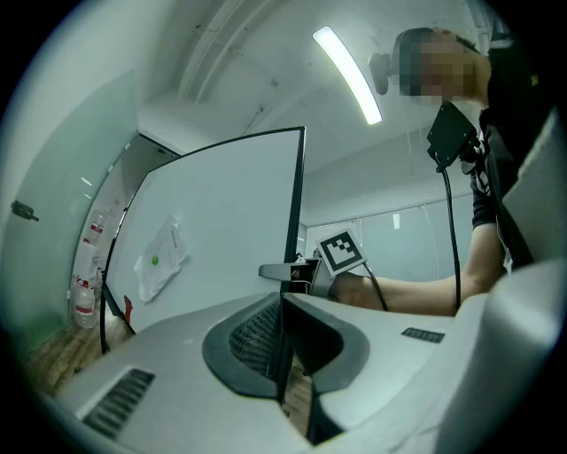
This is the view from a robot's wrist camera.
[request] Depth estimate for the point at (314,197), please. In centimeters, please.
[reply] 303.9 cm
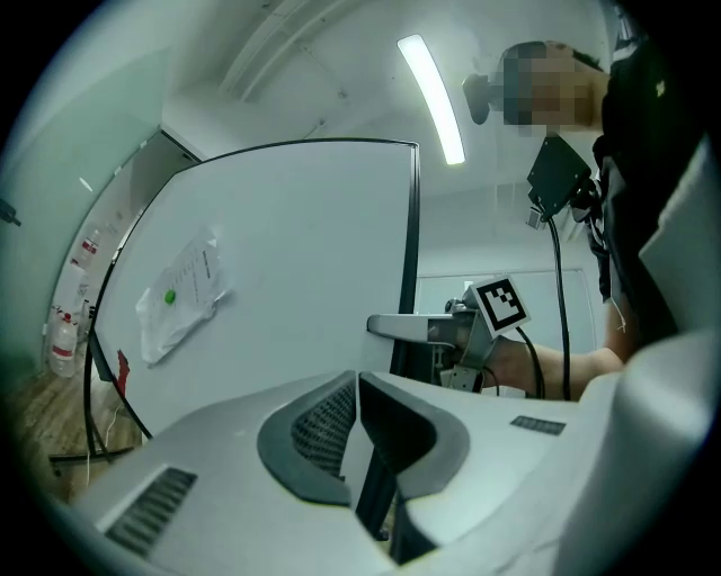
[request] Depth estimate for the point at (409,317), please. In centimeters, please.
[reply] 18.3 cm
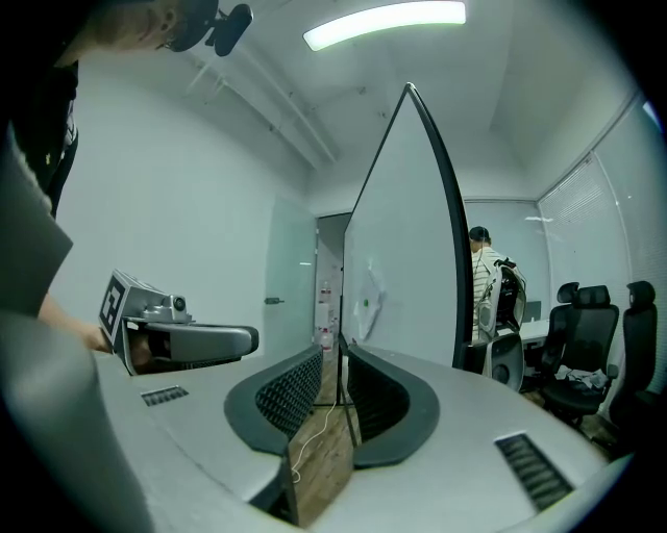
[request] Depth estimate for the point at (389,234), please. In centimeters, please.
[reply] 41.8 cm
